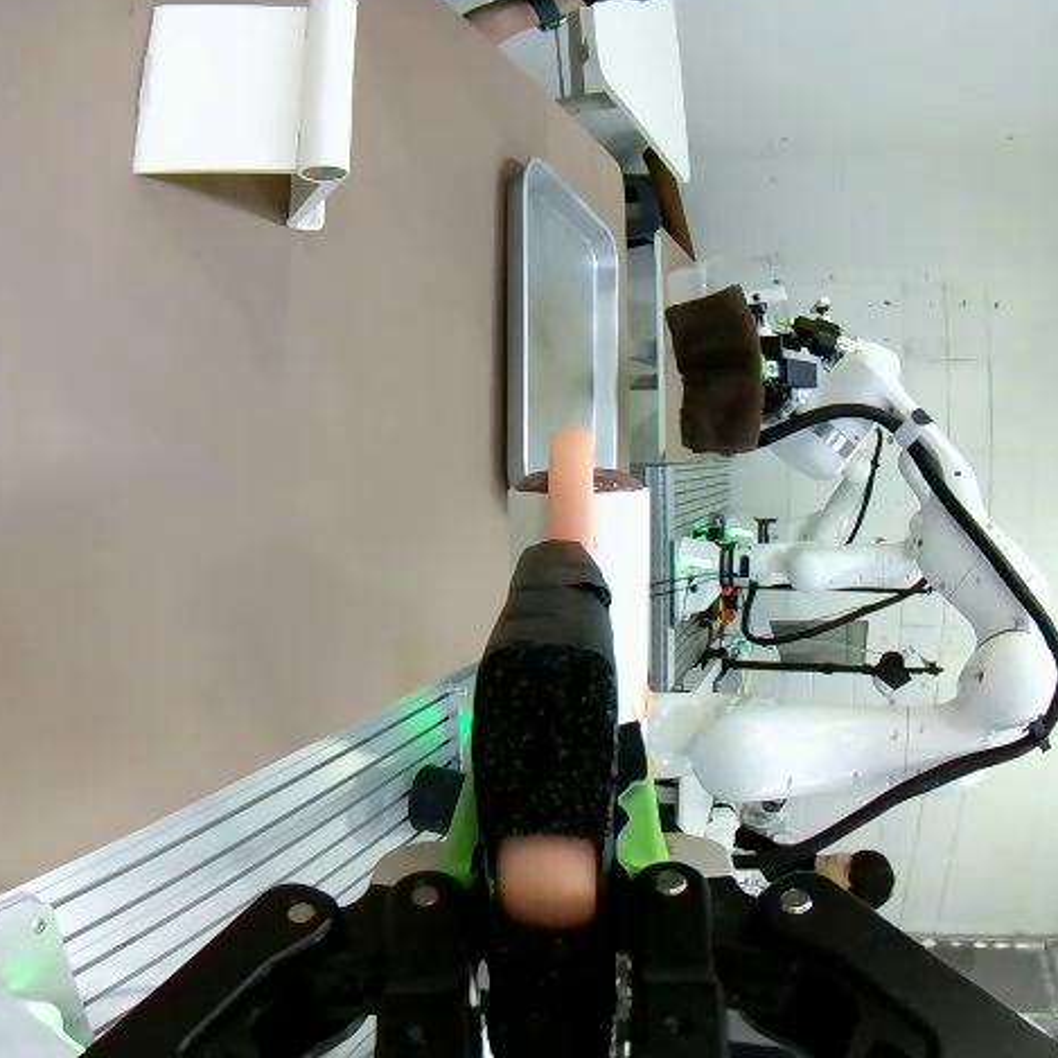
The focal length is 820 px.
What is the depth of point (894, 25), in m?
2.279
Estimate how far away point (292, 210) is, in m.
0.461
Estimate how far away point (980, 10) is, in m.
2.031
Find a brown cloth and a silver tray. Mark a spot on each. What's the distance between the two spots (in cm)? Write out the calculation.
Brown cloth: pixel (711, 330), depth: about 73.2 cm
Silver tray: pixel (562, 247), depth: about 89.1 cm
Offset across the image: about 18.3 cm
Depth offset = 89.1 - 73.2 = 15.9 cm
Total distance = sqrt(offset across the image^2 + depth offset^2) = sqrt(18.3^2 + 15.9^2) = 24.2 cm
